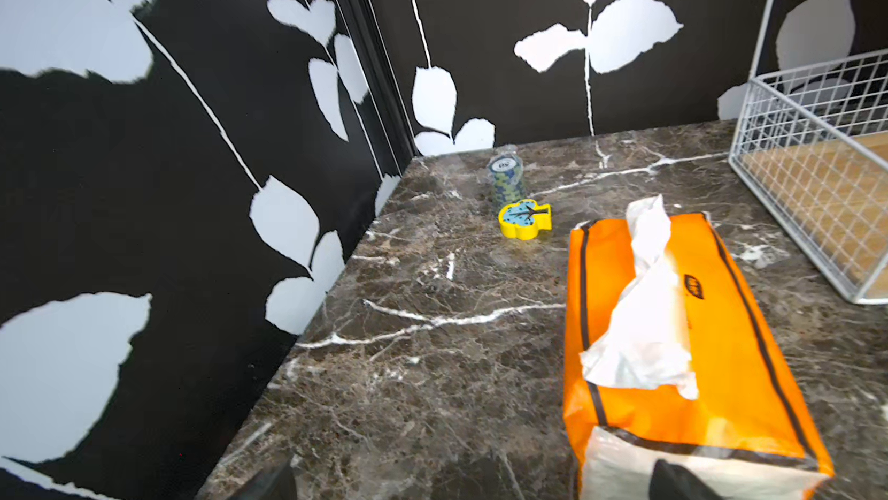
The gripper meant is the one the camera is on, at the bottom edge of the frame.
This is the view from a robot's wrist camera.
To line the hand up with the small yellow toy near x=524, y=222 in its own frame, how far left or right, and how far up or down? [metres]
0.050 metres right, then 0.032 metres down
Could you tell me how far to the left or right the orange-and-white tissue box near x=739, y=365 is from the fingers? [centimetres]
11.3 centimetres right
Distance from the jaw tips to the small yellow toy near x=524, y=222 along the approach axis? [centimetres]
29.1 centimetres
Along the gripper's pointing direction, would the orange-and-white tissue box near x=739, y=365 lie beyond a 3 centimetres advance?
yes
